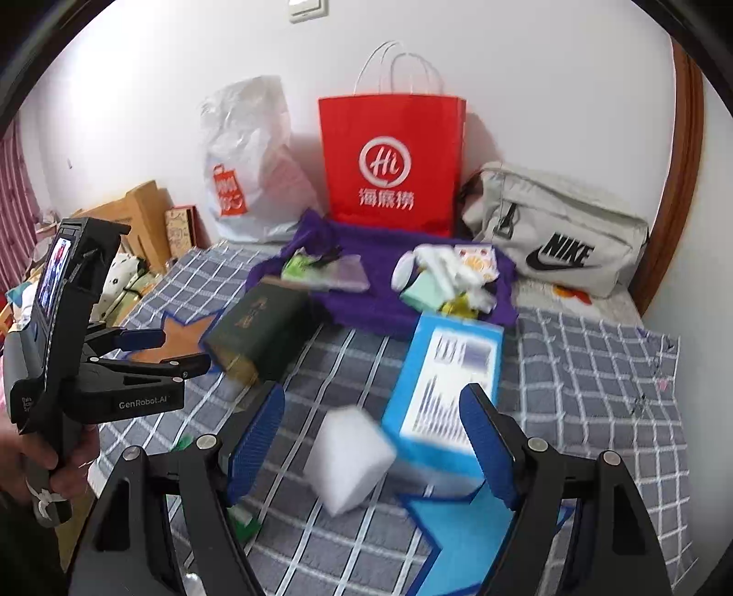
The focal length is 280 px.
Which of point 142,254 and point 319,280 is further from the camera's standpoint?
point 142,254

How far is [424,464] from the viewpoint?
17.7cm

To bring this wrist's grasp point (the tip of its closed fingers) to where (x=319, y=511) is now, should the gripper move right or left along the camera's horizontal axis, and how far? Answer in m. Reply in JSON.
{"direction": "left", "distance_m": 0.046}

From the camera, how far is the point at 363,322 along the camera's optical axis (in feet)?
1.087

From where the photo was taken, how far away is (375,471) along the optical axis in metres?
0.162

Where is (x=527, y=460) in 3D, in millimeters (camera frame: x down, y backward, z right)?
(44, -66, 46)

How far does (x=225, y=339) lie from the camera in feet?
0.851

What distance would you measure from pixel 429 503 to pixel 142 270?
4.270 ft

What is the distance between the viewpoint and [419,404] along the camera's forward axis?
21.1 centimetres

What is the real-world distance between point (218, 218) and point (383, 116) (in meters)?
0.386

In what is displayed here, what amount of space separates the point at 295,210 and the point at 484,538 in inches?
21.30

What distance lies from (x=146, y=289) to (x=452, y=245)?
0.672m

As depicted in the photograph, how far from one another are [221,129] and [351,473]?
20.20 inches

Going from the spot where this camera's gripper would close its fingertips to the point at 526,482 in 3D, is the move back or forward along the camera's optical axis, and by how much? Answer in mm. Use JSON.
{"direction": "back", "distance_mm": 69}

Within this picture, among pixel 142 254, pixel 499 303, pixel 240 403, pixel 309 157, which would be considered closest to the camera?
pixel 240 403

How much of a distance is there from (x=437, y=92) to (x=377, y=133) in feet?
0.548

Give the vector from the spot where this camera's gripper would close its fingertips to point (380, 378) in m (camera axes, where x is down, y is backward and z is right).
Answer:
(0.035, -0.168, 0.008)

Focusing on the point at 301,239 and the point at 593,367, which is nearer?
the point at 593,367

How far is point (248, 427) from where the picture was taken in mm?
78

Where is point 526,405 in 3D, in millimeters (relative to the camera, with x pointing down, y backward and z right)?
(100, -257, 164)

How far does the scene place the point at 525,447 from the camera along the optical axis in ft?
0.227

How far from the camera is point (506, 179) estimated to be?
374mm

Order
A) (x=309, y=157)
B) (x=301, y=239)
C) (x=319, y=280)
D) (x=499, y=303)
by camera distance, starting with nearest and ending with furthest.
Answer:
1. (x=499, y=303)
2. (x=319, y=280)
3. (x=301, y=239)
4. (x=309, y=157)

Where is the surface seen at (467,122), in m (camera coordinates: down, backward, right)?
(-0.351, -0.415, 0.175)

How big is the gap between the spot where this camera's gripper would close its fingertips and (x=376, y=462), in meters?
0.064

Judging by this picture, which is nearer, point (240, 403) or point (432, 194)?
point (240, 403)

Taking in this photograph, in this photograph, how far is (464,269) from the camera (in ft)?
1.031
